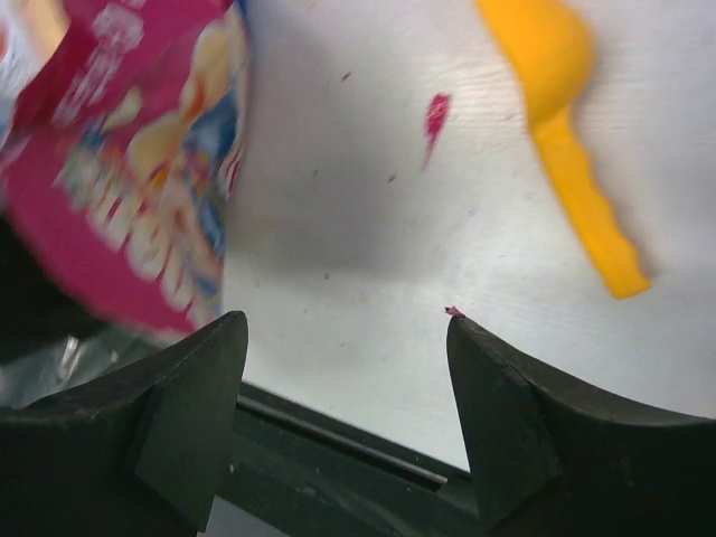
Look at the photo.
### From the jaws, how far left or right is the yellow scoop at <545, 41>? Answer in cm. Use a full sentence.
I need to move sideways to line up with the yellow scoop at <545, 41>, and the move is 9.5cm to the right.

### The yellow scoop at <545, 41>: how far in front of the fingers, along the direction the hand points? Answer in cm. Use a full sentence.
The gripper's remaining advance to be level with the yellow scoop at <545, 41> is 13.8cm.

